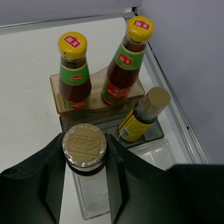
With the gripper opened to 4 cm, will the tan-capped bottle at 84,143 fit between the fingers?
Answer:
Yes.
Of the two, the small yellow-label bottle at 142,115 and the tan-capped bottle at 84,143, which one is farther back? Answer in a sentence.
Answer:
Between the small yellow-label bottle at 142,115 and the tan-capped bottle at 84,143, the object deeper in the scene is the small yellow-label bottle.
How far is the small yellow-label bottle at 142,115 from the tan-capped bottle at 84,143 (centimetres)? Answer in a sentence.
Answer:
distance from the small yellow-label bottle at 142,115 to the tan-capped bottle at 84,143 is roughly 16.2 cm
